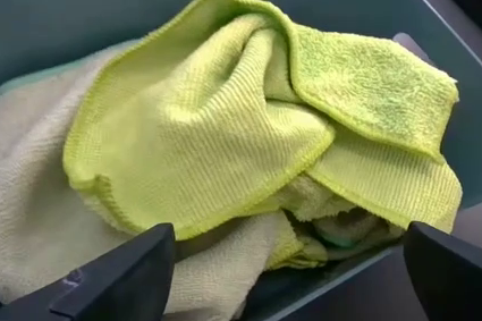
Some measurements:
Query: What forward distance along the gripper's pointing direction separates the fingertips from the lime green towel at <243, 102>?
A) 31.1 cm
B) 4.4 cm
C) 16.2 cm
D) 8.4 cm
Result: B) 4.4 cm
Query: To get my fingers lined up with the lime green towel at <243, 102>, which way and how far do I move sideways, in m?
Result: Left 0.019 m.
